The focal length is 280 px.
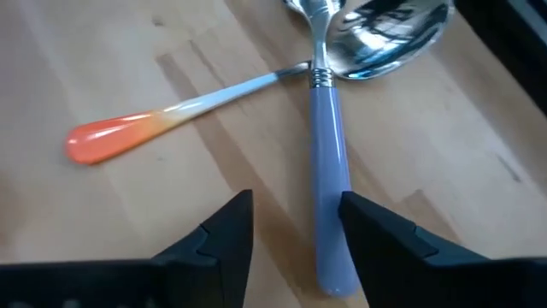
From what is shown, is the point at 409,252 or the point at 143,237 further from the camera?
the point at 143,237

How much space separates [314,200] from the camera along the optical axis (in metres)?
0.111

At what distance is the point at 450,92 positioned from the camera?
0.403 ft

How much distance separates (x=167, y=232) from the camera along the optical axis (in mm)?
113

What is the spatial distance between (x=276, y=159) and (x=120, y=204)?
0.068 meters

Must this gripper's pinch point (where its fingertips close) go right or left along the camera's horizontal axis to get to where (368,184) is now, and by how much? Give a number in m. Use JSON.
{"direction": "right", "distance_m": 0.028}

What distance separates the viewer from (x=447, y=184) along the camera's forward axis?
0.381 feet

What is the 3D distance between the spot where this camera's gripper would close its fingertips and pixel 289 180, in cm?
1.2

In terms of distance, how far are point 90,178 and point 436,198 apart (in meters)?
0.147

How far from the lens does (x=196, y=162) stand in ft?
0.387

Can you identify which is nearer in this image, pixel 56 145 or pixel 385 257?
pixel 385 257

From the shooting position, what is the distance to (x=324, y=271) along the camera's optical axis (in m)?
0.104

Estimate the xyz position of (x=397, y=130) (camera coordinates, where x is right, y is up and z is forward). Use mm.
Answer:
(52, 11, 120)

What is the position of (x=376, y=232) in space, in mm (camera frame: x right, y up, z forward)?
(27, -22, 77)

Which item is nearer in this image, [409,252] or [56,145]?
[409,252]

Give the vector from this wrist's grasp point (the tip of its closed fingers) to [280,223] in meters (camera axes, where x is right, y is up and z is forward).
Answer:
(-0.010, -0.010, 0.005)

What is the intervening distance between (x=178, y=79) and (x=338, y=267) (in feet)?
0.341

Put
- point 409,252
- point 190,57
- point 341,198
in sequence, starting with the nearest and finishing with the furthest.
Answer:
1. point 409,252
2. point 341,198
3. point 190,57

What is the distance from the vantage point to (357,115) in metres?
0.121

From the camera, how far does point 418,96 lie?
123 millimetres

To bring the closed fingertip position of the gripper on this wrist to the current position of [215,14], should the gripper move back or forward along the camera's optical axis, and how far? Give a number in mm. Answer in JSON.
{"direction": "forward", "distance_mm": 20}

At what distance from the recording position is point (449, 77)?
4.88 inches

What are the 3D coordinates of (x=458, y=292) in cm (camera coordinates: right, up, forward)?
(3.2, -2.5, 4.9)

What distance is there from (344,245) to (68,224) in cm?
11.3

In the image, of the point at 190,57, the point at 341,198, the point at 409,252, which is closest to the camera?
the point at 409,252

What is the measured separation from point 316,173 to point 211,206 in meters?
0.046

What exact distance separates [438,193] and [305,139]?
0.060 meters
